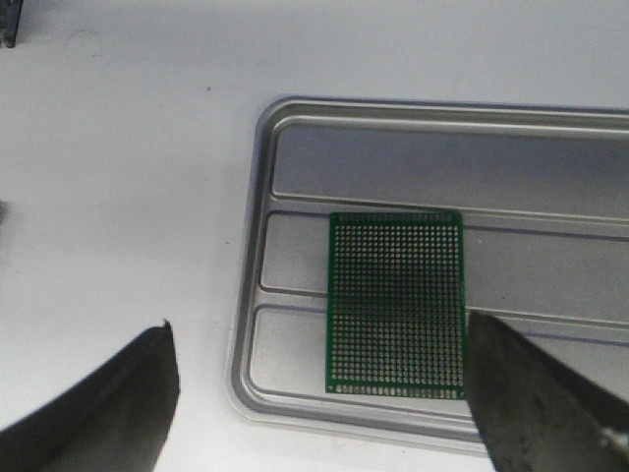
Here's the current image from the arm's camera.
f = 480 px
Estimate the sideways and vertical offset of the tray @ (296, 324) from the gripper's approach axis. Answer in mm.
left: 11 / down: 49
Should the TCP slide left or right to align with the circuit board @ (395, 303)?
right
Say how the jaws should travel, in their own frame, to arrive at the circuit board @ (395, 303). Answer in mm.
right: 34 / down: 38 / forward: 93
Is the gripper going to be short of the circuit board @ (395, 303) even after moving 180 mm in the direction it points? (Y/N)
N.
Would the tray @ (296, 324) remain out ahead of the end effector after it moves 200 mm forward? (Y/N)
N.
